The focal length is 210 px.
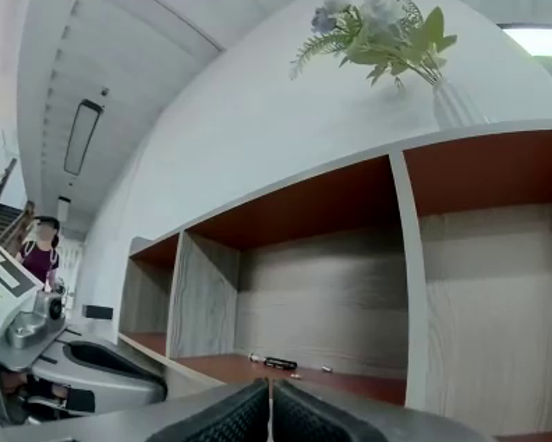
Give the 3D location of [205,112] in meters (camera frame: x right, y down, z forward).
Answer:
(-0.316, -0.513, 0.942)

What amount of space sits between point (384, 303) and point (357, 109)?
1.239 ft

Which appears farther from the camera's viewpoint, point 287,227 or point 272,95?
point 272,95

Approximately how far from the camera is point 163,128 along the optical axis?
137.9cm

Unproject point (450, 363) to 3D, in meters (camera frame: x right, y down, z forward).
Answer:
(0.218, 0.158, 0.175)

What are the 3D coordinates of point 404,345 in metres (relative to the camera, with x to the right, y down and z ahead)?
(0.171, 0.151, 0.217)

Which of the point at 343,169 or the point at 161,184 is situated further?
the point at 161,184

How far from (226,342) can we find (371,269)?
300 mm

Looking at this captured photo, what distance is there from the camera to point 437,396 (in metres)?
0.163

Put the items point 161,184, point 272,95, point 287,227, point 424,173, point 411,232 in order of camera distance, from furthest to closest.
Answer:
point 161,184 > point 272,95 > point 287,227 > point 424,173 > point 411,232

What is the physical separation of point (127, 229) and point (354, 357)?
135.4 centimetres

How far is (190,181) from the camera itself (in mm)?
760

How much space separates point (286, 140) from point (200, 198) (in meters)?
0.331

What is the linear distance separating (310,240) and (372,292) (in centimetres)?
13.9

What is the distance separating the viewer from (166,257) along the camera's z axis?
52.8 cm

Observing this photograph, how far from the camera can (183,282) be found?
0.334m

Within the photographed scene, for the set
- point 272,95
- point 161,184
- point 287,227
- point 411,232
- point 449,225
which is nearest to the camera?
point 411,232

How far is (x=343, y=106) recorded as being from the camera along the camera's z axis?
44.3cm

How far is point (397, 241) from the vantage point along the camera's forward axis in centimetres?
28.0

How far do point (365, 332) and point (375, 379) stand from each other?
0.219 feet

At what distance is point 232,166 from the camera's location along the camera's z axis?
0.618 meters

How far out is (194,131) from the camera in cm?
93.2

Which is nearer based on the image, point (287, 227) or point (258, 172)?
point (287, 227)
